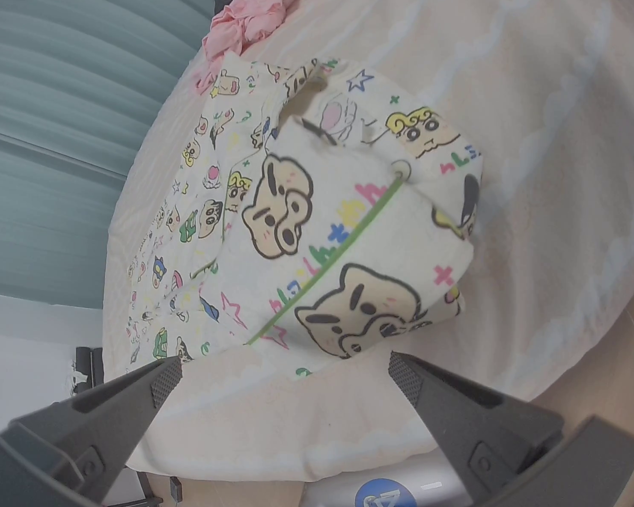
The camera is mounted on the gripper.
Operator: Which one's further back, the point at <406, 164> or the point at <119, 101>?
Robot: point at <119, 101>
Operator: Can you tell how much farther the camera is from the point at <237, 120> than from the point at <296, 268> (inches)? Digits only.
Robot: 5.1
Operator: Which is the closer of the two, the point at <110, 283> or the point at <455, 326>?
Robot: point at <455, 326>
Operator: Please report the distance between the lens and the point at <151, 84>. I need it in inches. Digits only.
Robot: 34.4
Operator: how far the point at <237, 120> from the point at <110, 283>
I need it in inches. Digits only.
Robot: 37.2
